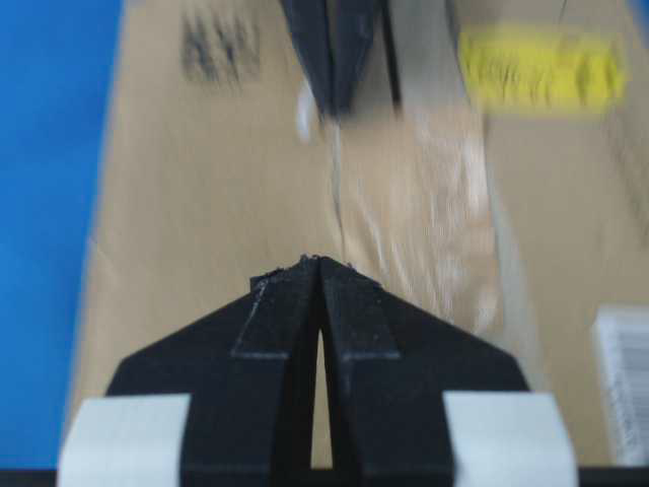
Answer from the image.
Is point (85, 187) set back farther from the camera than point (573, 379)? Write 1 for yes and 0 for no.
1

Nearer to camera: point (505, 320), or point (440, 348)?
Point (440, 348).

Let me know the depth of point (263, 183).
Around 8.6 in.

Range to point (300, 205)?
Around 8.4 in.

Depth to point (164, 205), please.
Around 8.5 in.

How far do you reckon point (505, 320) is from point (440, 348)?
Around 3.9 in.

Now find how far point (164, 205) is from point (263, 183).
Around 1.3 in.

